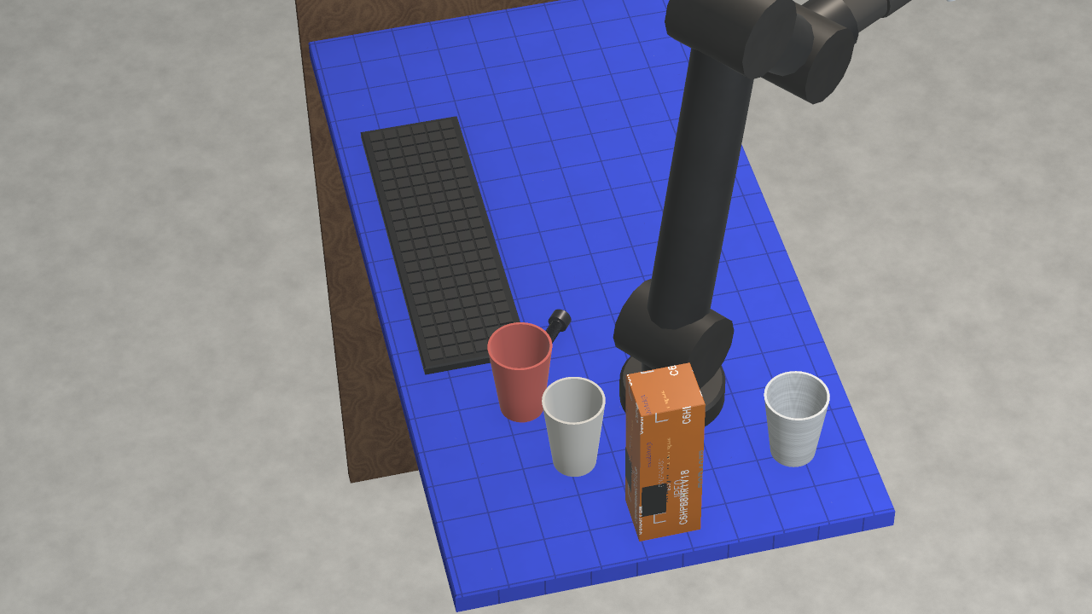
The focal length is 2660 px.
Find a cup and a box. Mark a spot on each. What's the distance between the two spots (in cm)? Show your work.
Cup: pixel (795, 416), depth: about 314.3 cm
Box: pixel (664, 451), depth: about 294.8 cm
Gap in the image plane: about 16.6 cm
Depth gap = 314.3 - 294.8 = 19.5 cm
Straight-line distance = sqrt(gap in the image plane^2 + depth gap^2) = sqrt(16.6^2 + 19.5^2) = 25.6 cm
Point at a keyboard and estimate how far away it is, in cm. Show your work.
Position in the image: (440, 241)
Edges: (393, 256), (491, 229)
Apparent span = sqrt((491 - 393)^2 + (256 - 229)^2) = 102 px
Actual span: about 13.0 cm
Distance from the camera = focal length * actual span / apparent span = 2660 * 13.0 / 102 = 339.0 cm
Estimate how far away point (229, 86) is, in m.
5.023
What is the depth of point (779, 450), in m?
3.112
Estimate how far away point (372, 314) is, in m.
4.079
